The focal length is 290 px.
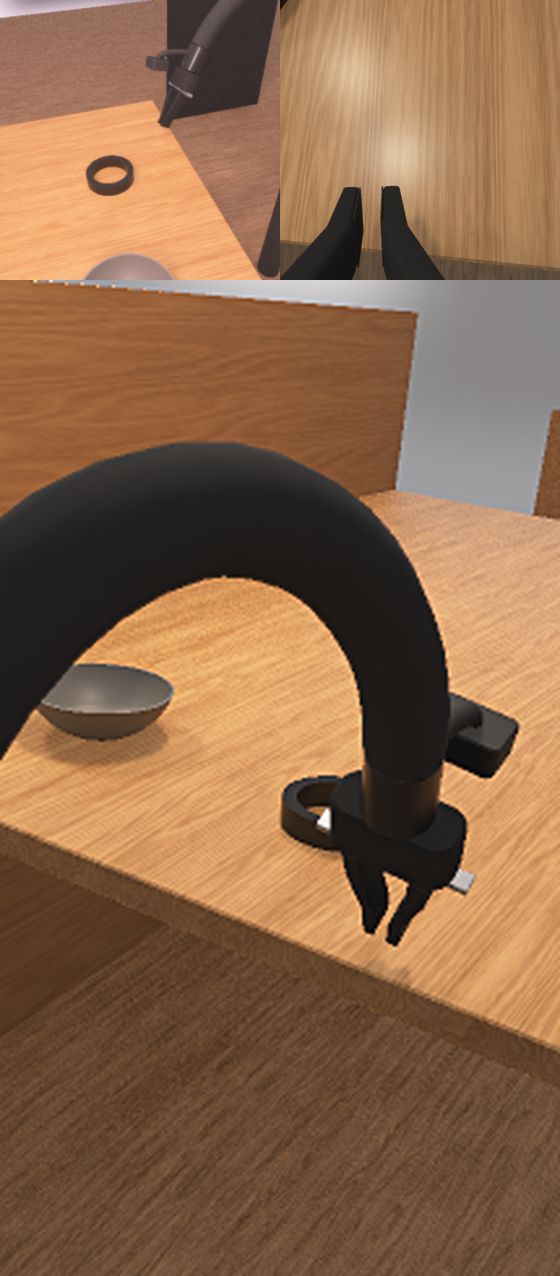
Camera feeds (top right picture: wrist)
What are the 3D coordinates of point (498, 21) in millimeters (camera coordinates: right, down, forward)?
(46, -70, 177)

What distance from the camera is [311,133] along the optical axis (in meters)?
0.17

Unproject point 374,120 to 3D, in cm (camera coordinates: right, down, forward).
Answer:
(-2.7, -1.2, 16.9)

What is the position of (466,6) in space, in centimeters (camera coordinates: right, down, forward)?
(2.8, -8.2, 18.1)

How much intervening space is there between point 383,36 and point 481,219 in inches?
4.84

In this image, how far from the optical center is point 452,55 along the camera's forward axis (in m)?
0.17

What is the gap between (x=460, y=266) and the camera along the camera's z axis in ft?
3.02

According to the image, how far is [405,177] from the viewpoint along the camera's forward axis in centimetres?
16.1

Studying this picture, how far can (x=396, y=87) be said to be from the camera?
0.566ft

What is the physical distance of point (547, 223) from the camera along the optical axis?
6.00 inches

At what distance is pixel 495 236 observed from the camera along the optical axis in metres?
0.15

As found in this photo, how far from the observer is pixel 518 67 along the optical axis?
171mm

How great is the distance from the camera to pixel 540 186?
6.16 inches

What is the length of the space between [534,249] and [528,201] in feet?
0.08

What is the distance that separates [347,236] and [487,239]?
0.268 ft
